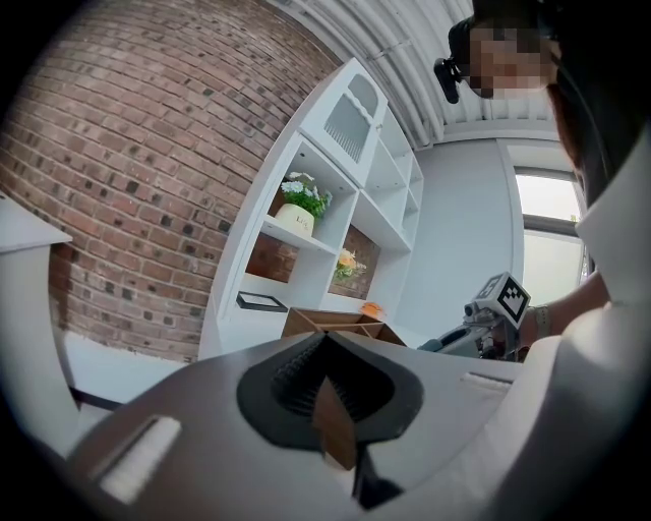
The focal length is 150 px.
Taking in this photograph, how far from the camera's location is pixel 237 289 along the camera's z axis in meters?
0.31

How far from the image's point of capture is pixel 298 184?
0.40m

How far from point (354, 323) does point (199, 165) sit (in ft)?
2.35

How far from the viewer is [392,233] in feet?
2.72

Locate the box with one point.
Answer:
(336, 323)

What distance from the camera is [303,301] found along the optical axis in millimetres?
542

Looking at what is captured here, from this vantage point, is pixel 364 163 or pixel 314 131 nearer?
pixel 314 131

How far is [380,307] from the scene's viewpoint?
102.7 cm

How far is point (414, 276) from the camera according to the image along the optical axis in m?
1.19

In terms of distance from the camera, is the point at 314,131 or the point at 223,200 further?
the point at 223,200

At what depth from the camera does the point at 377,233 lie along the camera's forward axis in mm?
915

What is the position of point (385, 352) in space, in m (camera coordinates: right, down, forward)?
(0.030, 0.048, 0.067)

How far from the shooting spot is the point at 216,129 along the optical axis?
42.1 centimetres

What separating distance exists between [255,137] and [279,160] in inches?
15.52

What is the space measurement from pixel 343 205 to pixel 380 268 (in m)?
0.74

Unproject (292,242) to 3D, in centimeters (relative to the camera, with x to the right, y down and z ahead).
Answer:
(-12.4, -5.5, 57.8)

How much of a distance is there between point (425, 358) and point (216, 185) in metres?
0.70

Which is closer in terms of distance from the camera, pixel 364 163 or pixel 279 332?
pixel 279 332
